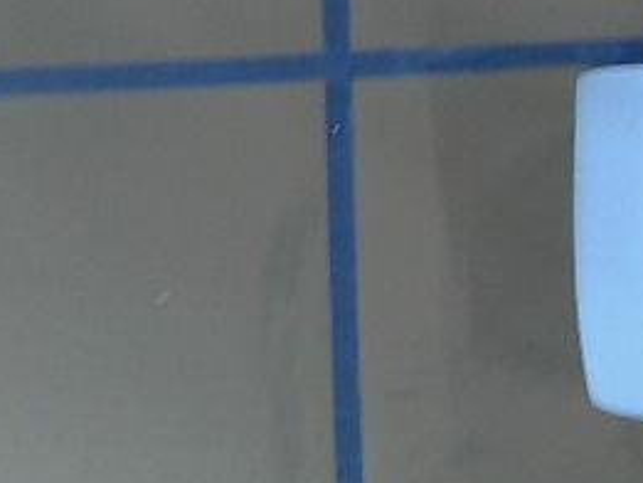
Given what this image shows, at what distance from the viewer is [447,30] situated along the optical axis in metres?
0.419

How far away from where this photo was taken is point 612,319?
1.168 ft

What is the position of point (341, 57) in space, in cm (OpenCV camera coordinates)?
(0.8, -6.6, 42.2)

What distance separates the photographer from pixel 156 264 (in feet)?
1.386

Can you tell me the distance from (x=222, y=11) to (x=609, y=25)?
0.139 m

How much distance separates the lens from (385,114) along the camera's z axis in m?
0.418

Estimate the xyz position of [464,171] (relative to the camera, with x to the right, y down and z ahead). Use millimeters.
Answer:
(51, -25, 414)

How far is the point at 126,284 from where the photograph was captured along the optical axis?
42.3 centimetres

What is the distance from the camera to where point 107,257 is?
0.425 m

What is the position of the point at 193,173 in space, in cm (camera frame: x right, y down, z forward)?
(-4.5, -2.4, 42.4)

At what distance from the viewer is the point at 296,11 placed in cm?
42.5

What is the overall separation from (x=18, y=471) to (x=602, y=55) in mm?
259

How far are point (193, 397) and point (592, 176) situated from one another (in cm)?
16.3

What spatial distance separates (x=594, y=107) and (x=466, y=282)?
0.083m

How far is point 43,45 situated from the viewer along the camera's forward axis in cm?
43.5

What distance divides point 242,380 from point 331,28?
5.15 inches

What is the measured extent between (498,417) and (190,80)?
0.165 metres

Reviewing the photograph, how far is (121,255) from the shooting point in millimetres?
424
